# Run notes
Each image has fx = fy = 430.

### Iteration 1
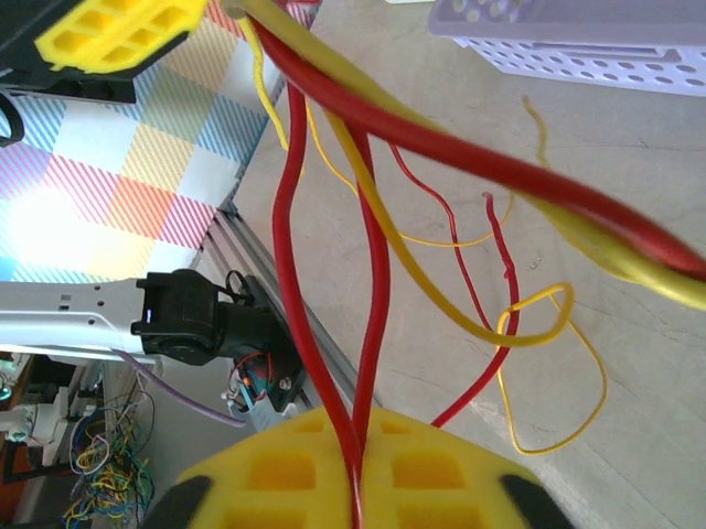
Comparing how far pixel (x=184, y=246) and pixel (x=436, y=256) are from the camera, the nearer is pixel (x=436, y=256).
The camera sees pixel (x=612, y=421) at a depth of 232 millimeters.

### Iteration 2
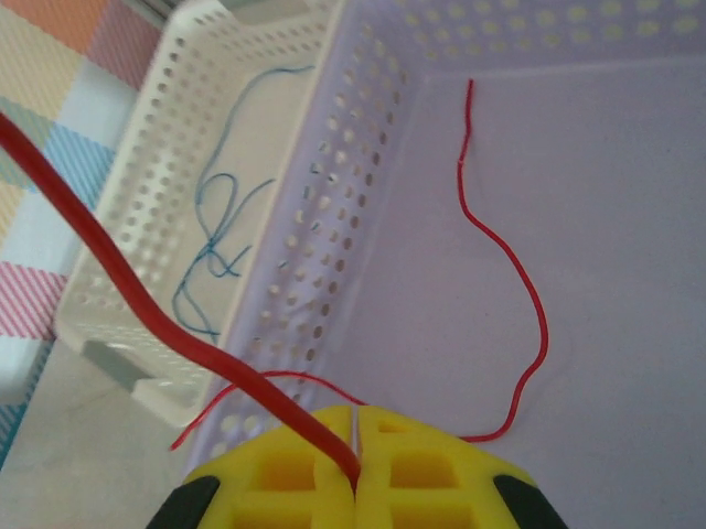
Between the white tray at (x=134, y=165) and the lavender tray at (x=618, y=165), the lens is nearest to the lavender tray.
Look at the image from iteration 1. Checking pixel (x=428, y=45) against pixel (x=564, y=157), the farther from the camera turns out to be pixel (x=428, y=45).
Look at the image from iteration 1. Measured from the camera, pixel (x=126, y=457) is 725 millimeters away.
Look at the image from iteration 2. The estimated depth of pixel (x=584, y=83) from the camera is 238 millimeters.
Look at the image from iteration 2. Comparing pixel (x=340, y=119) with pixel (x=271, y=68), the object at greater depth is pixel (x=271, y=68).
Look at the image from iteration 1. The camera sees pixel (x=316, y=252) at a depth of 489 millimeters.
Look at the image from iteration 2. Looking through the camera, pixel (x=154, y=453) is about 360 millimeters away.
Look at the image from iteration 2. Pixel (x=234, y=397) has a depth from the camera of 229 millimeters.
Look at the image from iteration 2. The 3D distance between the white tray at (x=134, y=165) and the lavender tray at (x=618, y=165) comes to 356 millimeters.
